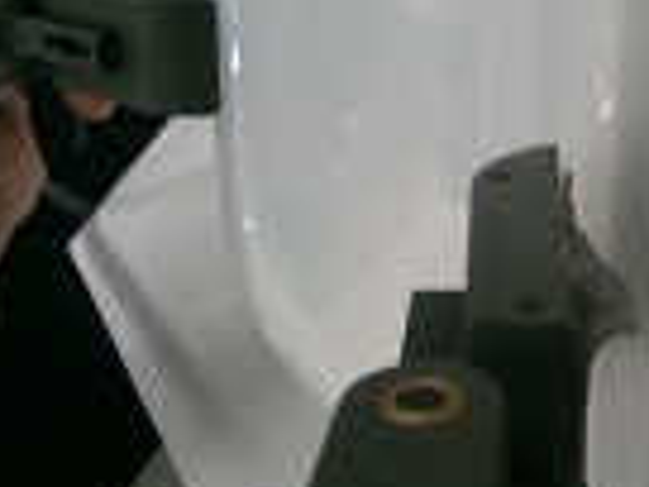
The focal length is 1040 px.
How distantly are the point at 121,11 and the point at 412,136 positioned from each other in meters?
0.077

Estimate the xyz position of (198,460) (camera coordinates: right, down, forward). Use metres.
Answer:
(-0.041, 0.075, 0.380)

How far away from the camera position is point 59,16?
22.0 centimetres

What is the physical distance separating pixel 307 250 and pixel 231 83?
43mm

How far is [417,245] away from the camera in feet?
0.555

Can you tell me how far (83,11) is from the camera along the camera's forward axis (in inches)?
8.63

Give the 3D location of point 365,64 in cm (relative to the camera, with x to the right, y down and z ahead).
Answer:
(0.7, -3.0, 17.6)

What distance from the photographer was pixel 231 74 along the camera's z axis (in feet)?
0.724

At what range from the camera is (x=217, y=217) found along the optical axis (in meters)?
0.467

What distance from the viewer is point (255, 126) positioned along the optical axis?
21.7 cm

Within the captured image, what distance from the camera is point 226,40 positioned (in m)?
0.218

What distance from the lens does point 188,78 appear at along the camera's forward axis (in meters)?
0.218

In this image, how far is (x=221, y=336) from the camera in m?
0.411

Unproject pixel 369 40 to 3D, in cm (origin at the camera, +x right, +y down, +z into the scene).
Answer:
(0.8, -3.4, 17.3)
